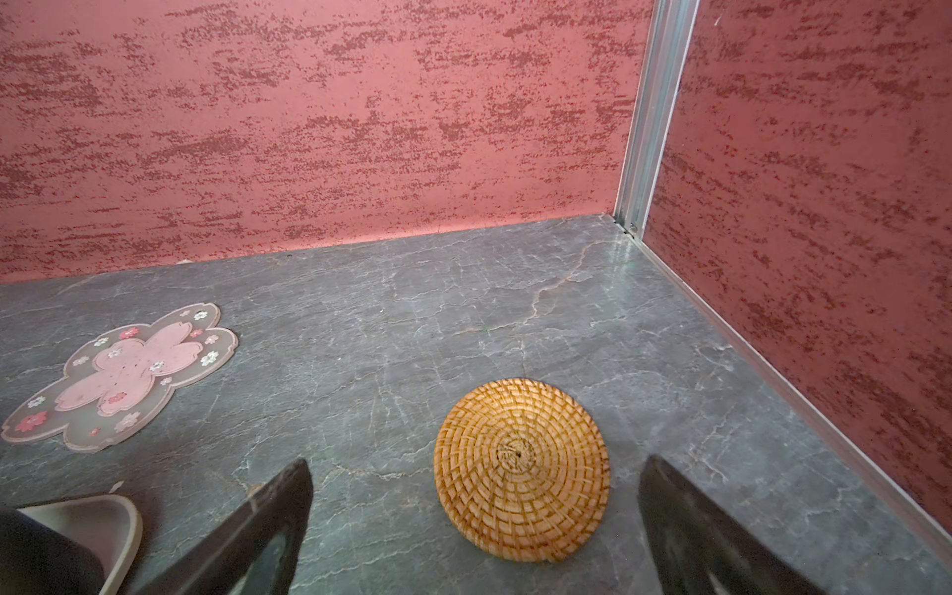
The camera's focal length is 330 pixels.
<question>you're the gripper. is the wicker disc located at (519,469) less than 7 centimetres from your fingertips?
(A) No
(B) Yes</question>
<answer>A</answer>
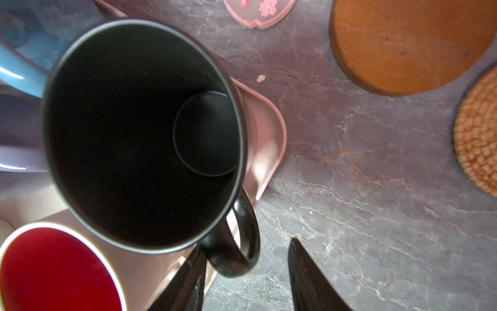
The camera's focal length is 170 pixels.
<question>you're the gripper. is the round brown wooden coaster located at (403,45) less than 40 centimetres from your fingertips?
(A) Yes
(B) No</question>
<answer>A</answer>
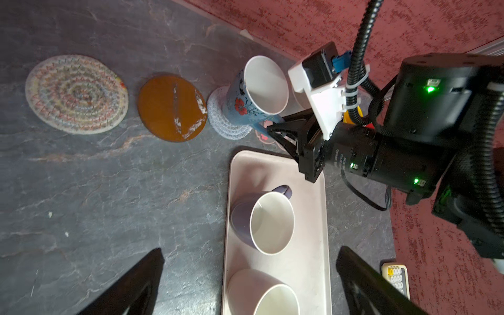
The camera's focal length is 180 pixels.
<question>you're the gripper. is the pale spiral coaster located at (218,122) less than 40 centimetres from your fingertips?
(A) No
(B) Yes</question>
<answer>B</answer>
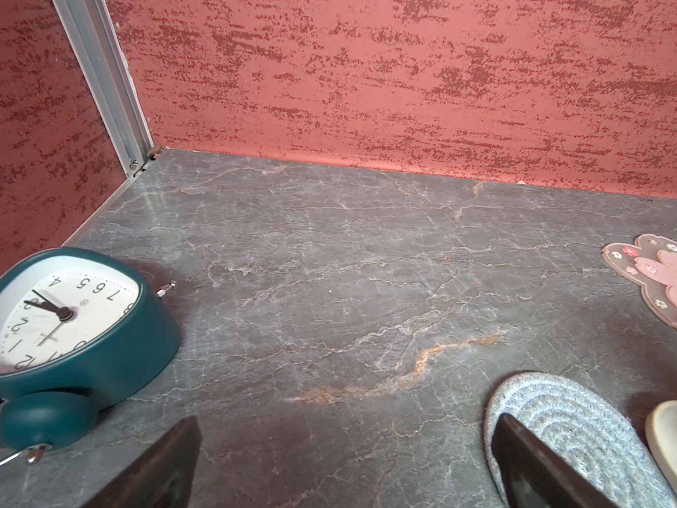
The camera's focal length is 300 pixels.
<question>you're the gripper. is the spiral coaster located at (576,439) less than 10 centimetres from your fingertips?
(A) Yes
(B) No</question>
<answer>B</answer>
